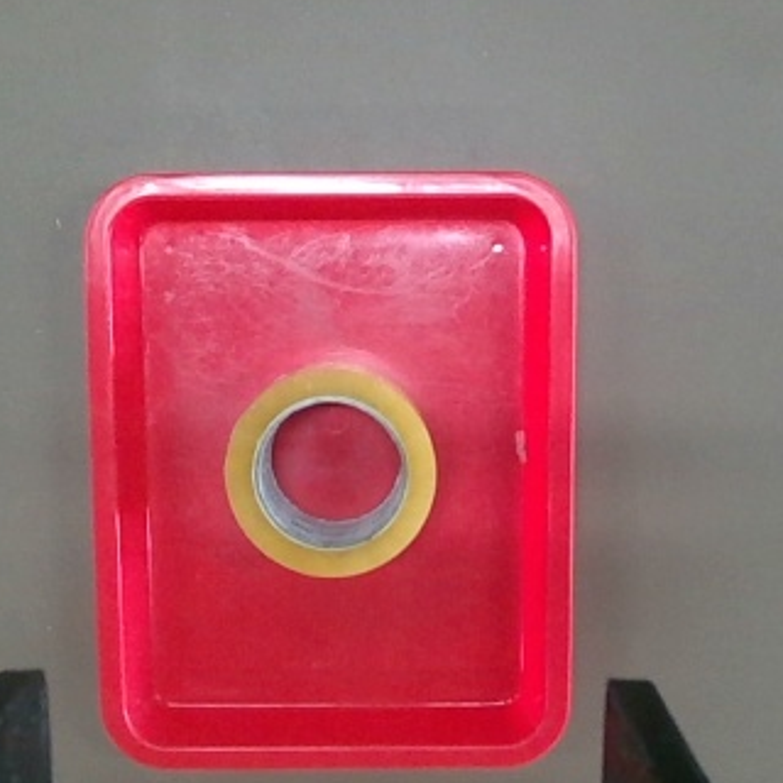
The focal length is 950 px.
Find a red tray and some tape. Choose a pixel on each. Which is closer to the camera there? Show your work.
Red tray: at (263, 644), depth ≈ 55.8 cm
Tape: at (311, 546), depth ≈ 50.4 cm
Comparison: 50.4 < 55.8
Answer: tape
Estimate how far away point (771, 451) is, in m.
0.550
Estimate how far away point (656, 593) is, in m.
0.556
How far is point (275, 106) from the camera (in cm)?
53.3
